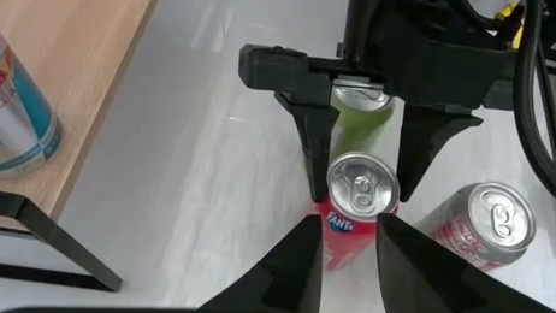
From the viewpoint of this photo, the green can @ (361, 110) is 29.8 centimetres away.
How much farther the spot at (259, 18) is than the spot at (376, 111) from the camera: 20.9 centimetres.
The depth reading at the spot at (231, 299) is 6.1 centimetres.
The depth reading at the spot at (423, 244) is 8.1 centimetres.
